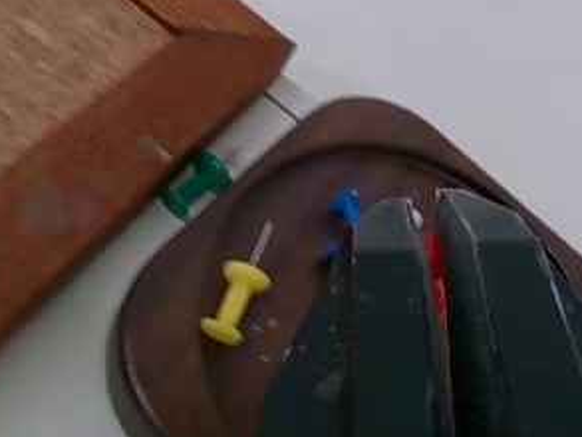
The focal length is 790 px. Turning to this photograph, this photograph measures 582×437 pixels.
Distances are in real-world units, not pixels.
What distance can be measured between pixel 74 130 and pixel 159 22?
3.4cm

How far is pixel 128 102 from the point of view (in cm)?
15.0

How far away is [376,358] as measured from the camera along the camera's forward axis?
6.5 centimetres

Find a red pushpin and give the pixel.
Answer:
(432, 253)

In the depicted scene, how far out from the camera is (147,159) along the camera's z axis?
0.476 ft

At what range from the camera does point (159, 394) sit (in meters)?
0.124

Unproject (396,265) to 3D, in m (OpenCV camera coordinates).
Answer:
(0.010, 0.004, 0.076)

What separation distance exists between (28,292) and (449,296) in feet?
0.240

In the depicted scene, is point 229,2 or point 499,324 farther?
point 229,2

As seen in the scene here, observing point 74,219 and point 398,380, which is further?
point 74,219

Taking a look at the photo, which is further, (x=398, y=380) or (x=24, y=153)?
(x=24, y=153)

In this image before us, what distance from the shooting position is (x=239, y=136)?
169mm

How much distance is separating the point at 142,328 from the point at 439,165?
2.95 inches

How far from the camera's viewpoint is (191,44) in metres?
0.162

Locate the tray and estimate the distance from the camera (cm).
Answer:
[181, 350], 12.9 cm

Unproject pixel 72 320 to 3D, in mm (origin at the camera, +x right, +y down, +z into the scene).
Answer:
(-37, 17, 138)

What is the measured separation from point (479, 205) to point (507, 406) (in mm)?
30

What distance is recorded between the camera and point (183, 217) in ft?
0.502

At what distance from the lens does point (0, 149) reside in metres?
0.136
